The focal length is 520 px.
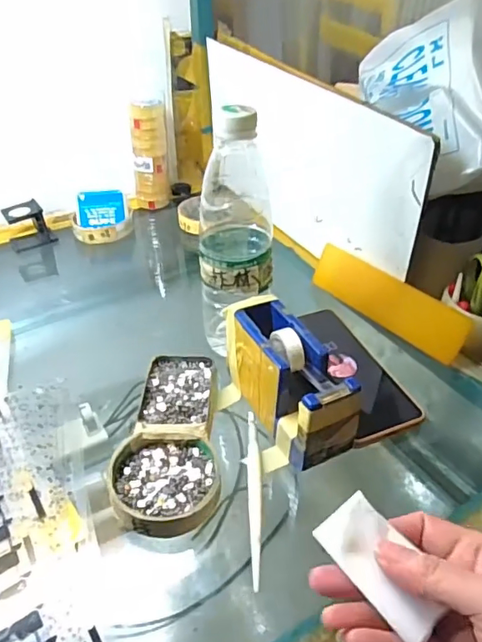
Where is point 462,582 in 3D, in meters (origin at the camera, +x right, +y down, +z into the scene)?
(0.102, 0.120, 0.236)

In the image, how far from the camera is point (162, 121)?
720mm

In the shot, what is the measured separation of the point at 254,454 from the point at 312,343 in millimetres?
99

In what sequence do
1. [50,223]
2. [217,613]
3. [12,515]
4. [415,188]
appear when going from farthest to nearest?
[50,223]
[217,613]
[415,188]
[12,515]

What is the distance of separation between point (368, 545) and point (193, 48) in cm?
70.8

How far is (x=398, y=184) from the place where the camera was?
0.494m

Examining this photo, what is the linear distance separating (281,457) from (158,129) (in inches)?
20.08

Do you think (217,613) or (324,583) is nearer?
(324,583)

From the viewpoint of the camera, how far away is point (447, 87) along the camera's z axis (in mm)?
494

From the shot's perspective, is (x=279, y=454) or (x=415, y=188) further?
(x=415, y=188)

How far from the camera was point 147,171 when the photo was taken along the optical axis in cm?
73.9

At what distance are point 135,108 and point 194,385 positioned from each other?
0.427 meters

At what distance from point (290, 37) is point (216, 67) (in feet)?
0.606

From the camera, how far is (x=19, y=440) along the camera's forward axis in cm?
41.9

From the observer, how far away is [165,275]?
867 millimetres

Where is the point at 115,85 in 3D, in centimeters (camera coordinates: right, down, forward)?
(-23.4, -44.0, 96.2)

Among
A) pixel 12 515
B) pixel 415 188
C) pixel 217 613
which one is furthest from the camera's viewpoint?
pixel 217 613

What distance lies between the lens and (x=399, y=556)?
0.836ft

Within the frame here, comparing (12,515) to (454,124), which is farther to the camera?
(454,124)

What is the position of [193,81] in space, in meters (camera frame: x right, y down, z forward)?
(-0.072, -0.360, 0.773)

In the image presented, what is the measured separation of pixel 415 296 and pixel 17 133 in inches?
30.79

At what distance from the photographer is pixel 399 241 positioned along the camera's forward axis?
0.514 meters

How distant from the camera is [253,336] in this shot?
1.334 feet
